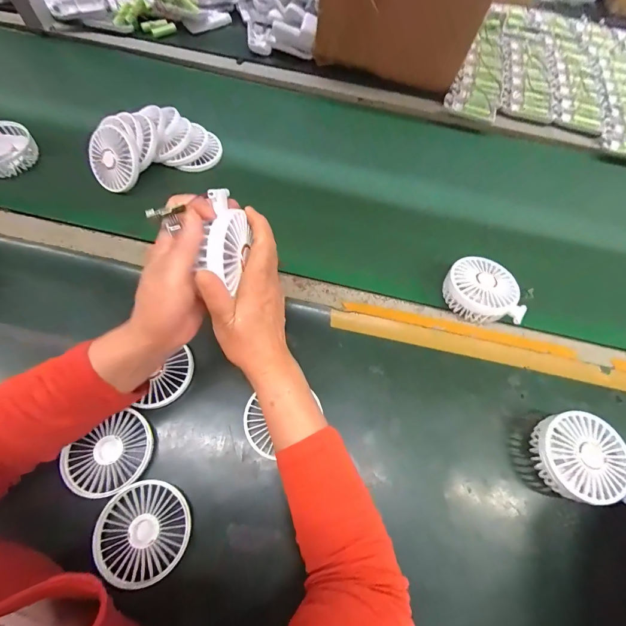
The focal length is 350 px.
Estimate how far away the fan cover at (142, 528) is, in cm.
34.3
